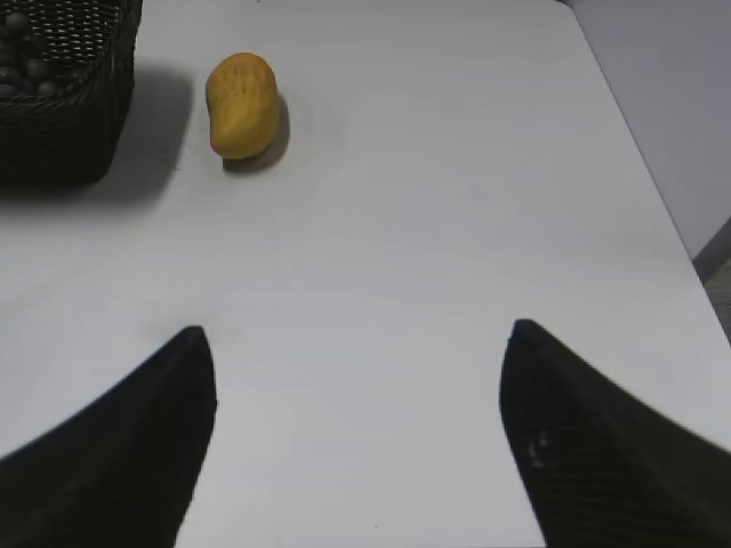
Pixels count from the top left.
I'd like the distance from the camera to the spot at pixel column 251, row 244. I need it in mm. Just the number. 421
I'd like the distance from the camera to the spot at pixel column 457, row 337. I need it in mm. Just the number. 378
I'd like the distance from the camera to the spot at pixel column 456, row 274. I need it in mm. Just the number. 408
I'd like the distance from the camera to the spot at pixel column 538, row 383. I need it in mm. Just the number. 102
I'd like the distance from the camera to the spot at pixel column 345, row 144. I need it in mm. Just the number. 485
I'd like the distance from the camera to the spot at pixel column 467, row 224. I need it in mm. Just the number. 436
